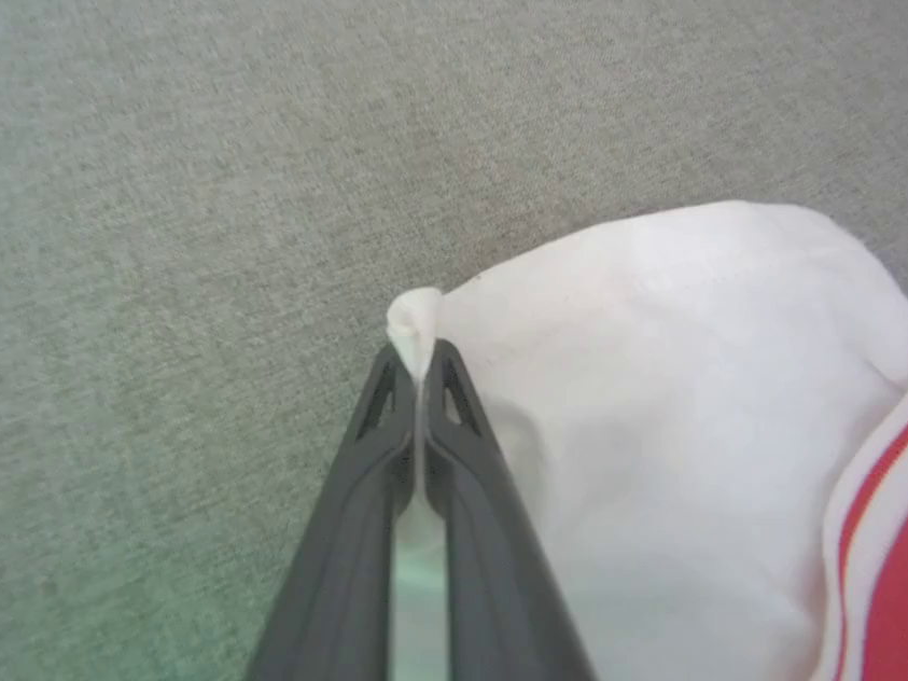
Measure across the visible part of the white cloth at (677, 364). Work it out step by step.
True size ≈ 9.2 cm
Endpoints: (593, 227), (822, 600)
Size in the image = √((822 − 593)² + (600 − 227)²) = 438 px
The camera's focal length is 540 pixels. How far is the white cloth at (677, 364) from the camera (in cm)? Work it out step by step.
Distance = focal length × true size ÷ size in the image = 540 × 9.2 ÷ 438 = 11.3 cm
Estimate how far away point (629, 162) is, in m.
0.14
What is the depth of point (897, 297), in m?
0.13
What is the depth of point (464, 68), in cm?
14.8
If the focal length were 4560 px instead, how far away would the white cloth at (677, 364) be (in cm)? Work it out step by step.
Distance = focal length × true size ÷ size in the image = 4560 × 9.2 ÷ 438 = 95.8 cm
